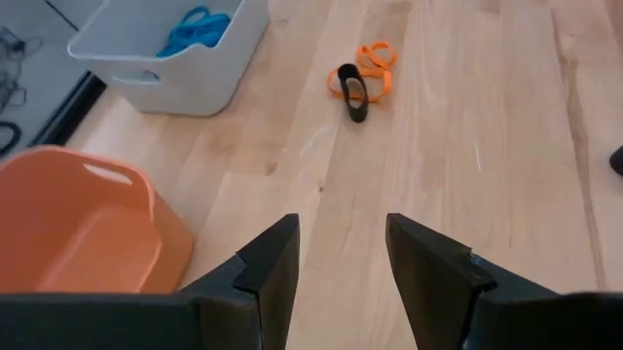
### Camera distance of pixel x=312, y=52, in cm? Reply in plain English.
Its depth is about 34.9 cm.

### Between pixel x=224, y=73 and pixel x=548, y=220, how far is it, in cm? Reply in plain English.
30.0 cm or so.

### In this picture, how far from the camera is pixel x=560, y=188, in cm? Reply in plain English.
22.8 cm from the camera.

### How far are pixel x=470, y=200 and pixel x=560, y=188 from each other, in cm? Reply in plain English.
~6.4 cm

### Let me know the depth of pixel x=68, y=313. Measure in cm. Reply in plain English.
Estimated at 3.5 cm.

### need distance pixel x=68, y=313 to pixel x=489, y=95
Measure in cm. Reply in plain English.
roughly 31.9 cm

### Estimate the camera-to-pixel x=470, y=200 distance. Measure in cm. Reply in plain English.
About 23.5 cm from the camera.

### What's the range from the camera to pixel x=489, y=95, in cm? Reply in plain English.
28.0 cm or so.

